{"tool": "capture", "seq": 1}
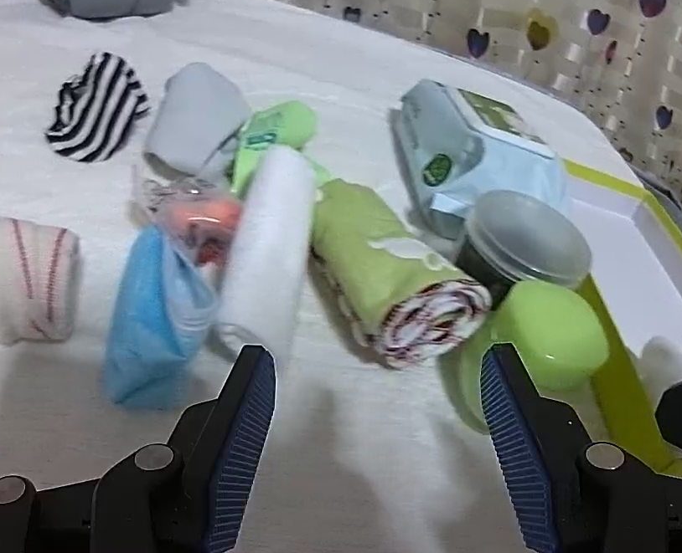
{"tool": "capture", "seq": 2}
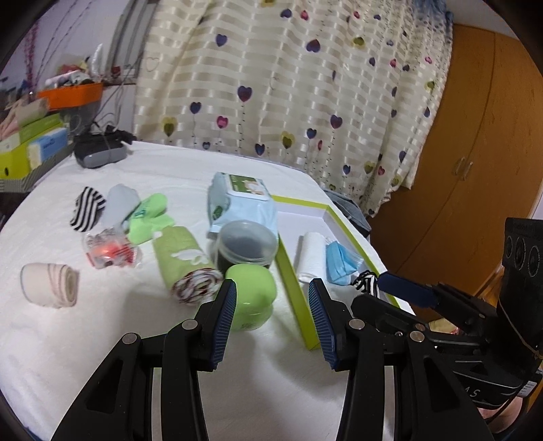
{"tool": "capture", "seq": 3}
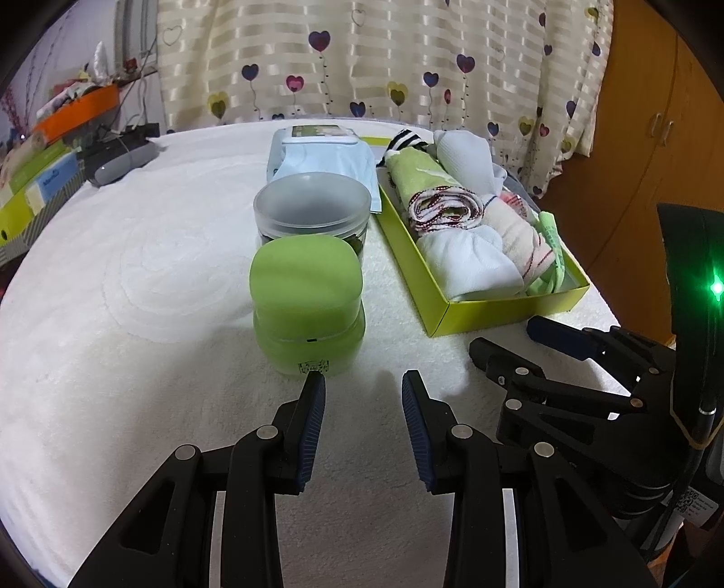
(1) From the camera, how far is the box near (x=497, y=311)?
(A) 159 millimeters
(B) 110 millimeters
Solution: A
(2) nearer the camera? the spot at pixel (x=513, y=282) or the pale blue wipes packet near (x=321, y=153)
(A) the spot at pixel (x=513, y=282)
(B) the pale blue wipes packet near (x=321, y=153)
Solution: A
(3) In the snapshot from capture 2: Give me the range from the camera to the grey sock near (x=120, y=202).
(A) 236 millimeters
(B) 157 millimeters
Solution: A
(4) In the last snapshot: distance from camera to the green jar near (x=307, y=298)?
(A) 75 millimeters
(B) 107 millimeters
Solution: B
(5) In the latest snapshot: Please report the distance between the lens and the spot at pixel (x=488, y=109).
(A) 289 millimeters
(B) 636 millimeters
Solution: B
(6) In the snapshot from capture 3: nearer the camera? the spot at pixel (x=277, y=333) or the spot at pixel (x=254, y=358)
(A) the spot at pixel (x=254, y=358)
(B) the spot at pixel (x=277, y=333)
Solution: B
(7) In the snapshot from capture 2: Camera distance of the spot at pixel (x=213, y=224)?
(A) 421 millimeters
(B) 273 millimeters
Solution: B
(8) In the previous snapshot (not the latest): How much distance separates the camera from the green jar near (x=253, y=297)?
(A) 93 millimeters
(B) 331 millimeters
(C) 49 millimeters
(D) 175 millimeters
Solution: D
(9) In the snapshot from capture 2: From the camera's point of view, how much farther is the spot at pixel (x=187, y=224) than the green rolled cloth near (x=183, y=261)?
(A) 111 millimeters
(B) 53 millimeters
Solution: A
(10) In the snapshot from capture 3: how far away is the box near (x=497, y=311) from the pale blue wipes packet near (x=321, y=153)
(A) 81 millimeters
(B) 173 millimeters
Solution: B
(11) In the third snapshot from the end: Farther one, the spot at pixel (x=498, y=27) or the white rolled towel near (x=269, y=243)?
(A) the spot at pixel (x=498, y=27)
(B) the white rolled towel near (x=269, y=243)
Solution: A
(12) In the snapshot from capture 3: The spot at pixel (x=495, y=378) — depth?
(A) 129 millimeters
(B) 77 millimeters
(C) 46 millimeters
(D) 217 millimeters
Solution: A
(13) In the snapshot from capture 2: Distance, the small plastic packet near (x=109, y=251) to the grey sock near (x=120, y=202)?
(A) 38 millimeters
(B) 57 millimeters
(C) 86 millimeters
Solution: C
